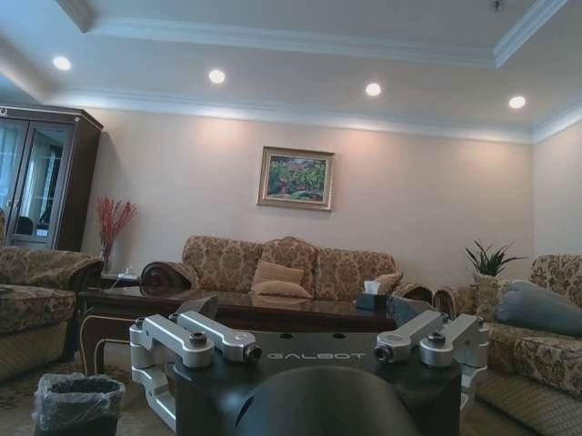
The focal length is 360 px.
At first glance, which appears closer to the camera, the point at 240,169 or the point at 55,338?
the point at 55,338

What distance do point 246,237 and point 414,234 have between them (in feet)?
5.830

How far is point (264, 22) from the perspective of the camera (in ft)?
9.444

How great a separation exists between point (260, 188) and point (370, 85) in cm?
151.0

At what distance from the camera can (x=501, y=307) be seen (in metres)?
2.097

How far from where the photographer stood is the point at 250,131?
3945 millimetres

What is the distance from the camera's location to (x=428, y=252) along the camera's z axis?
3756mm

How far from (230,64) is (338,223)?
1.906 metres

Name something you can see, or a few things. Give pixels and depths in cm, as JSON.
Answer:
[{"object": "liner", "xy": [77, 400], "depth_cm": 98.6}]

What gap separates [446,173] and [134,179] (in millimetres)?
3412

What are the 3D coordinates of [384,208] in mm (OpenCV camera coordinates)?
(1051, -130, 3825)

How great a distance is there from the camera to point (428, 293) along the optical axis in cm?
270.6

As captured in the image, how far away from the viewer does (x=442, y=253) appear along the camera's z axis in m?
3.754

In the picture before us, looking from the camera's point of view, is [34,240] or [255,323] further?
[34,240]

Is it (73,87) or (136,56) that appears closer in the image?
(136,56)

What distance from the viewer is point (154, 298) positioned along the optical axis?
1534mm

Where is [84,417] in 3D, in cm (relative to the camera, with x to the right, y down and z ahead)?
(-56.3, 55.0, 98.2)

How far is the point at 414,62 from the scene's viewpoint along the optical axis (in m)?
3.009
